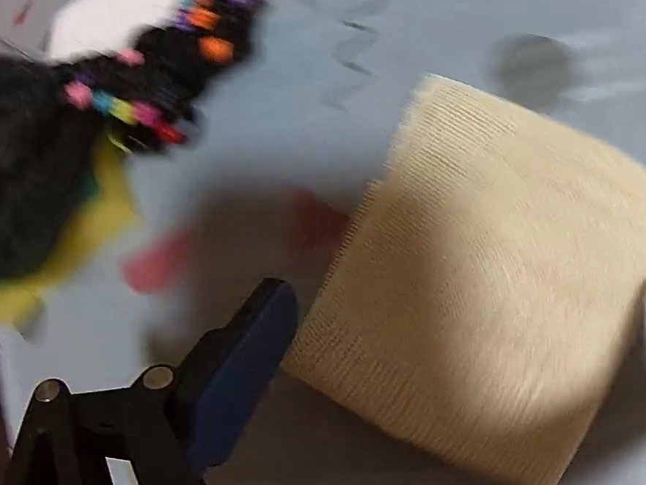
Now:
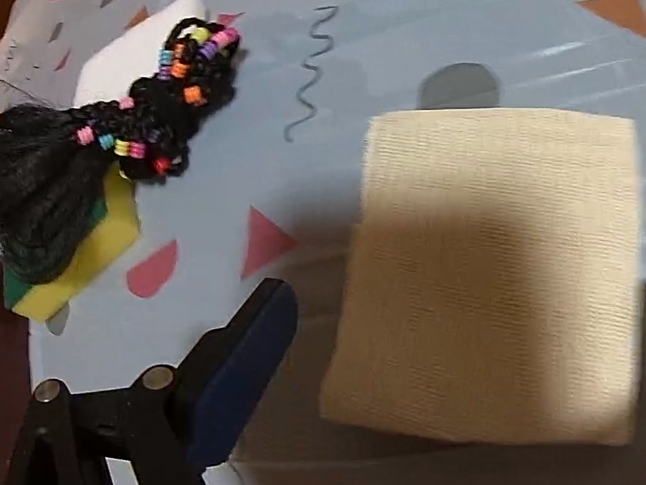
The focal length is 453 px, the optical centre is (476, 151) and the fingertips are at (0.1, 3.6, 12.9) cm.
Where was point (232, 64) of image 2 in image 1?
[258, 18]
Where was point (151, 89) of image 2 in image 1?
[165, 41]
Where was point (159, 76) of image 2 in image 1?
[178, 26]
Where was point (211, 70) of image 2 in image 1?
[238, 23]
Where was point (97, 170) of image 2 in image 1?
[88, 140]
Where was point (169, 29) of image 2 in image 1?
out of view
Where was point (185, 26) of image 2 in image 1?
out of view
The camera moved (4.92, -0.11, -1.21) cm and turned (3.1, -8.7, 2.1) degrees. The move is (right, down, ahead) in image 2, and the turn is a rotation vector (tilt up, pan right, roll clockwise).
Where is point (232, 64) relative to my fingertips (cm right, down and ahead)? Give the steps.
Same point in image 1: (258, 18)
Lens distortion: too large to triangulate
Depth by eye ≈ 19.7 cm
Right of the camera ≈ -12.1 cm
Down from the camera ≈ -4.3 cm
From the fingertips = (right, down, depth) − fingertips = (-12.1, -4.3, 19.7) − (0.1, 3.6, 12.9) = (-12.2, -7.9, 6.8) cm
If I closed now, would that point be between the fingertips? no
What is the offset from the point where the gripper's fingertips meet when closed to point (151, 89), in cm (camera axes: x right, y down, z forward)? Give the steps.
Same point in image 1: (165, 41)
Lens distortion: too large to triangulate
Depth by eye ≈ 15.6 cm
Right of the camera ≈ -14.0 cm
Down from the camera ≈ -2.7 cm
From the fingertips = (right, down, depth) − fingertips = (-14.0, -2.7, 15.6) − (0.1, 3.6, 12.9) = (-14.1, -6.3, 2.7) cm
If I closed now, would that point be between the fingertips? no
